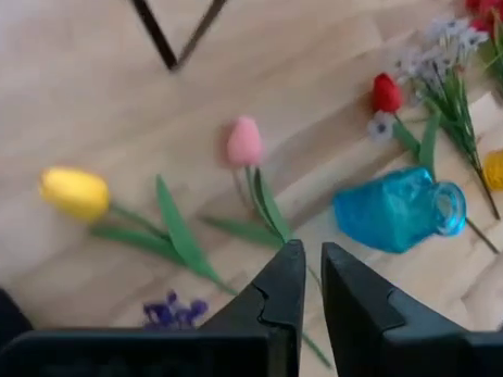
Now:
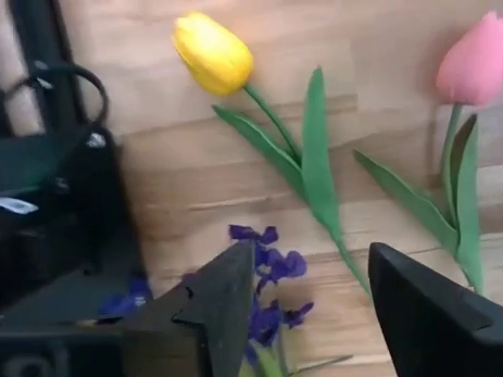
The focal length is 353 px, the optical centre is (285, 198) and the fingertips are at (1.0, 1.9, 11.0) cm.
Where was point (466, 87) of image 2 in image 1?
[247, 156]
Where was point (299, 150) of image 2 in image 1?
[164, 232]
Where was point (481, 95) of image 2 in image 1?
[256, 156]
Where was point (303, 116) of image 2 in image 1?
[159, 208]
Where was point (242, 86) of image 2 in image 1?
[109, 206]
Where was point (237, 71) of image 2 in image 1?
[103, 197]
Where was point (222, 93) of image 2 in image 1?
[94, 218]
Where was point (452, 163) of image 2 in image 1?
[259, 198]
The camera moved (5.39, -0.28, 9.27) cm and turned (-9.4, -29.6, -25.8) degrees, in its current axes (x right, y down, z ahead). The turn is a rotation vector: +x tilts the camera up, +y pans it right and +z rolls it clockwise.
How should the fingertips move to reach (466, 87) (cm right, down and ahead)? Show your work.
Match in image 1: (247, 156)
Lens distortion: small
Without the rotation = (247, 156) rotated by (9.4, 29.6, 25.8) degrees = (475, 120)
Shift in y = 120 − 87 = 33 px
Pixels from centre = 120 − 198 = -78 px
Depth = (focal length × move down − pixels from centre × move ahead) ÷ shift = (353 × (-0.28) − (-78) × 9.27) ÷ 33 = (-98.84 − (-723.06)) ÷ 33 = 624.22 ÷ 33 = 18.9 cm
Right of the camera = (x − centre x) × depth ÷ focal length = (466 − 285) × 18.9 ÷ 353 = 9.7 cm
Down from the camera = (y − centre y) × depth ÷ focal length = (87 − 198) × 18.9 ÷ 353 = -5.9 cm
Offset = (right, down, depth) − fingertips = (9.7, -5.9, 18.9) − (1.0, 1.9, 11.0) = (8.7, -7.8, 7.9) cm
Is that point where the fingertips would close? no
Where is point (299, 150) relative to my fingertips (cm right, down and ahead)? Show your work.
Match in image 1: (164, 232)
Lens distortion: small
Without the rotation = (164, 232) rotated by (9.4, 29.6, 25.8) degrees = (356, 161)
Shift in x = 356 − 299 = 57 px
Pixels from centre = 356 − 285 = 71 px
Depth = (focal length × move right − pixels from centre × move ahead) ÷ shift = (353 × 5.39 − 71 × 9.27) ÷ 57 = (1902.67 − 658.17) ÷ 57 = 1244.5 ÷ 57 = 21.8 cm
Right of the camera = (x − centre x) × depth ÷ focal length = (299 − 285) × 21.8 ÷ 353 = 0.9 cm
Down from the camera = (y − centre y) × depth ÷ focal length = (150 − 198) × 21.8 ÷ 353 = -3.0 cm
Offset = (right, down, depth) − fingertips = (0.9, -3.0, 21.8) − (1.0, 1.9, 11.0) = (-0.1, -4.9, 10.8) cm
Is that point where the fingertips would close? no
